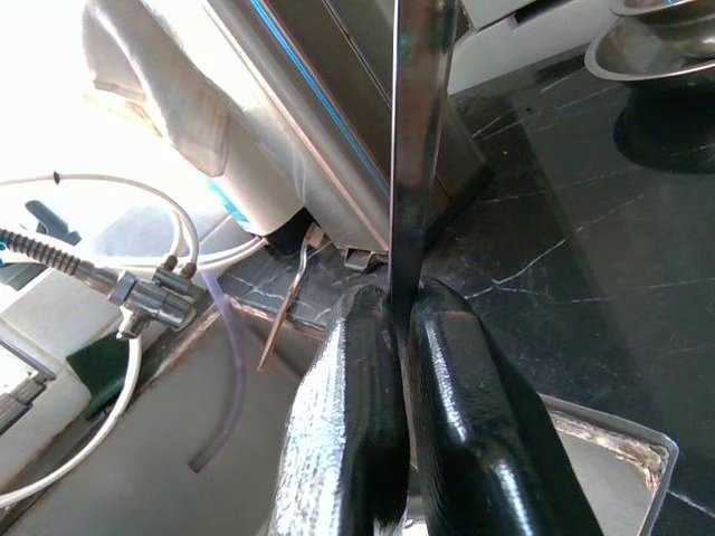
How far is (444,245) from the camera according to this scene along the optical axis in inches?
11.55

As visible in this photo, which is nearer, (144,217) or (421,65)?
(421,65)

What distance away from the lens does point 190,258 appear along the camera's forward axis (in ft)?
1.169

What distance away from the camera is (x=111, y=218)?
47.6 cm

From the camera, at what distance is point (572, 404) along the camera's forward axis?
16.1 centimetres

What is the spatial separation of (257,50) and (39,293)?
34.4 centimetres

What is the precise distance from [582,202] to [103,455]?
453mm

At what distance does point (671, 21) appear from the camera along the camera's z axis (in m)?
0.247

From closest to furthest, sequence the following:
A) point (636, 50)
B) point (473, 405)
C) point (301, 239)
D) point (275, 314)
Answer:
point (473, 405)
point (636, 50)
point (275, 314)
point (301, 239)

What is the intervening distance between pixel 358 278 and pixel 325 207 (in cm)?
5.6

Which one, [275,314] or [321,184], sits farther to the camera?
[275,314]

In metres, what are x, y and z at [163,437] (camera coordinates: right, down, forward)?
(-0.196, 0.167, 0.439)

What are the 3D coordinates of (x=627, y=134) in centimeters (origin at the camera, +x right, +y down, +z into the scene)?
(16.1, -8.1, 26.5)

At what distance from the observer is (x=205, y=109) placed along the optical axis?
1.162 feet

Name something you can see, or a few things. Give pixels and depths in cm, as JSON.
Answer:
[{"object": "knife blade", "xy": [417, 133], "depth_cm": 6.9}]

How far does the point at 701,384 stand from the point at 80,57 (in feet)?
1.431

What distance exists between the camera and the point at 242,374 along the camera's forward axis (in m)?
0.477

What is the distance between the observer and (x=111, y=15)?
1.101ft
